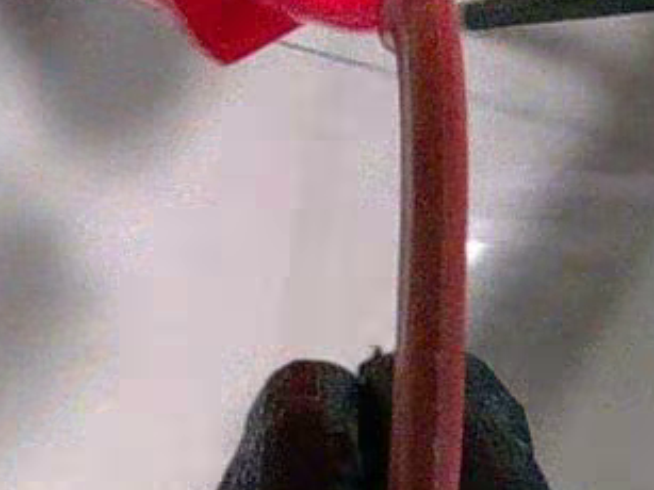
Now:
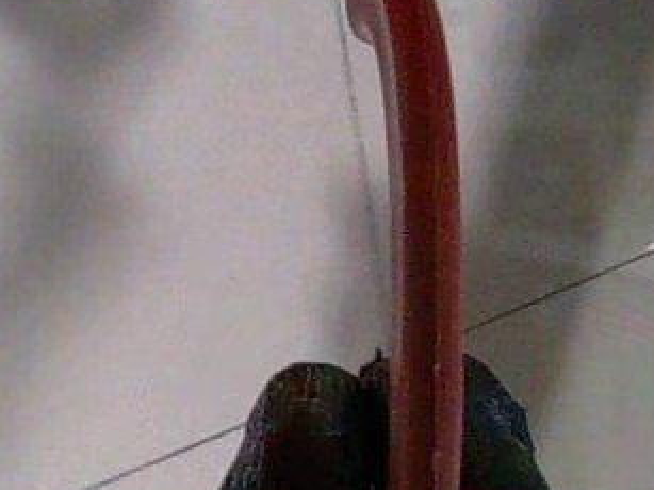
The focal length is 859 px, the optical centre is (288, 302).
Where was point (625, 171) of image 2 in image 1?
hidden
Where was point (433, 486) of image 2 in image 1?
on the gripper
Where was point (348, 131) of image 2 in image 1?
hidden
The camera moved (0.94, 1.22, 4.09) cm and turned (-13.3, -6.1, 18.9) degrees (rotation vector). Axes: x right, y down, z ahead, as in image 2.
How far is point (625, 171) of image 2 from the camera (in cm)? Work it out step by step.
Match in image 1: hidden, so can't triangulate
Depth by eye ≈ 94.1 cm
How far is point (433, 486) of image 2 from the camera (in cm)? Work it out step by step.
Match in image 1: it moves with the camera, so can't triangulate
Depth by eye ≈ 6.2 cm
